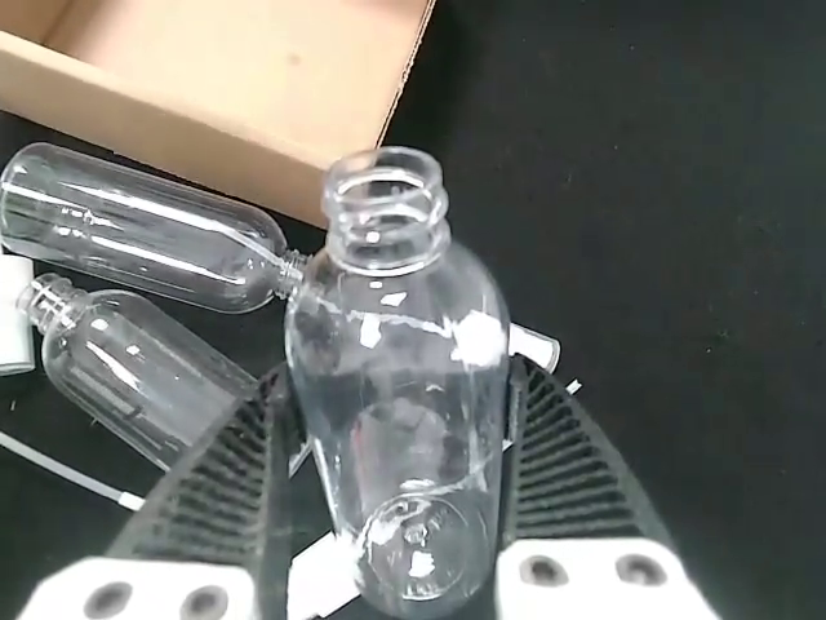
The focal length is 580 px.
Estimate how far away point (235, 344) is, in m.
0.237
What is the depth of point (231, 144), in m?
0.213
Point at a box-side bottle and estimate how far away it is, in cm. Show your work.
Pixel: (142, 227)
Endpoints: (131, 287), (163, 178)
Size in the image = √((163 - 131)² + (287 - 178)²) = 114 px
Physical size ≈ 4.4 cm
Distance from the camera = focal length × physical size / size in the image = 580 × 4.4 / 114 = 22.4 cm
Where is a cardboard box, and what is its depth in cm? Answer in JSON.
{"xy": [232, 78], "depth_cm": 27.7}
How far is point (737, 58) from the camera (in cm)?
33.5
